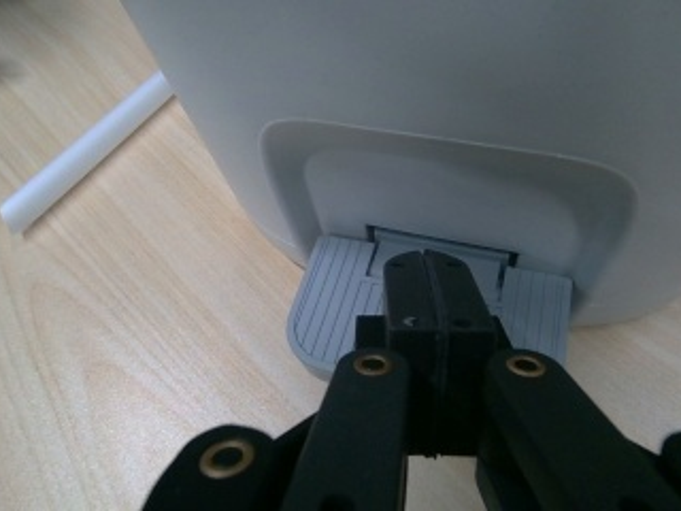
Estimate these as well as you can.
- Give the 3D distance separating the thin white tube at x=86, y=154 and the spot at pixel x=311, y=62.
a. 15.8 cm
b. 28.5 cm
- a
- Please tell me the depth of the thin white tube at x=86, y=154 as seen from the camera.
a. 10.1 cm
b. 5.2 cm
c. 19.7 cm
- c
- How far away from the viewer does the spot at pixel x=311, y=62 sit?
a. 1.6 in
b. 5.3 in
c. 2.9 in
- c
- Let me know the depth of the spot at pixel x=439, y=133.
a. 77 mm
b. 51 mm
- a
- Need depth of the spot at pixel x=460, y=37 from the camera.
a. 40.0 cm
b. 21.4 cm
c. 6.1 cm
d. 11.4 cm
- c
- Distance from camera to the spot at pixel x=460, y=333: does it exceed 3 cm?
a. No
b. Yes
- b
